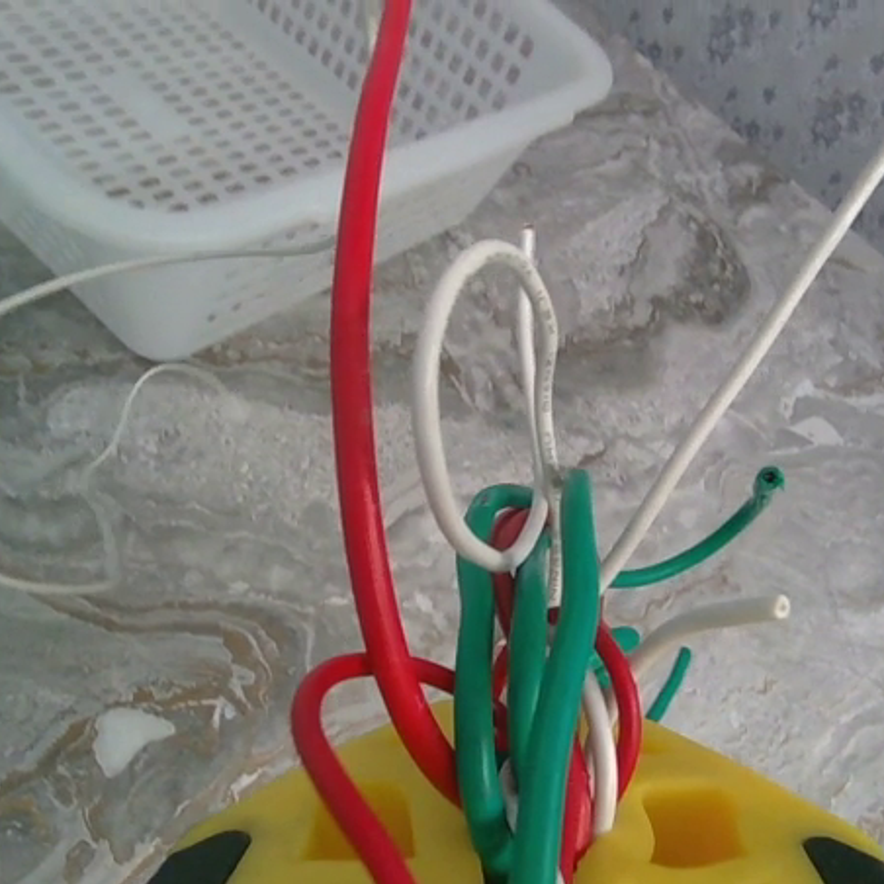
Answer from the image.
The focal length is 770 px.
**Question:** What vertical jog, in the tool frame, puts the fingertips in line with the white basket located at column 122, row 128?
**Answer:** Up by 6.3cm

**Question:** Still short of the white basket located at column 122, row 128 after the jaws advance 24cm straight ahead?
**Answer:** Yep

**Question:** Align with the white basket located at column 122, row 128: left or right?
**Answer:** Left

